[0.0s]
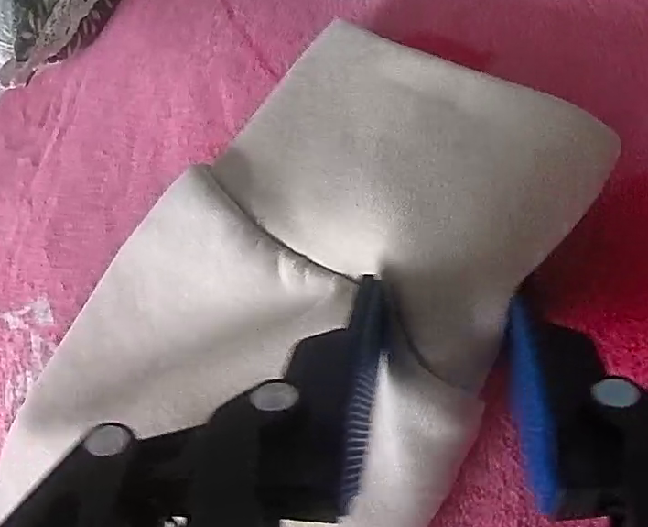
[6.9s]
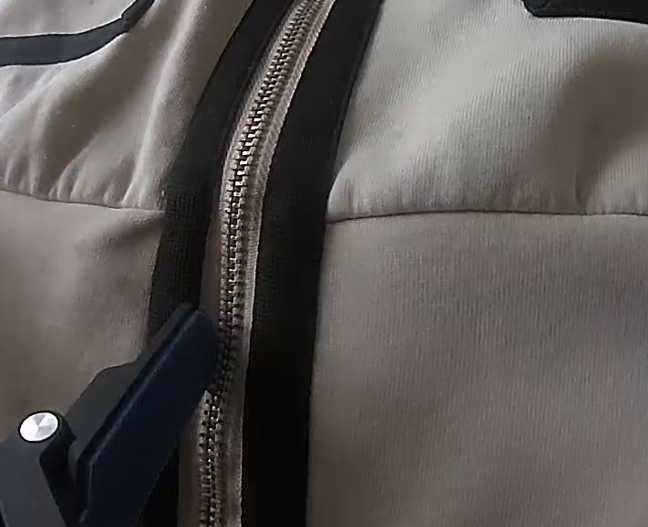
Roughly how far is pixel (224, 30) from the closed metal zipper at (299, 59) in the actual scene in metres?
~0.029 metres
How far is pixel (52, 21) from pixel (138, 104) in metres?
~0.076 metres
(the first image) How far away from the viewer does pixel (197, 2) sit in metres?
~0.248 metres
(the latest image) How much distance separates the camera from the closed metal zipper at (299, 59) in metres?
~0.143 metres
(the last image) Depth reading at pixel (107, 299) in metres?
~0.133 metres
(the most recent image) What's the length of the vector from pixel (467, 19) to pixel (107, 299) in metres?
~0.118 metres
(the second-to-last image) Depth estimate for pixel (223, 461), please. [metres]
~0.073 metres
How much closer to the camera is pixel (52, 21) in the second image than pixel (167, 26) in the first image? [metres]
0.073 metres
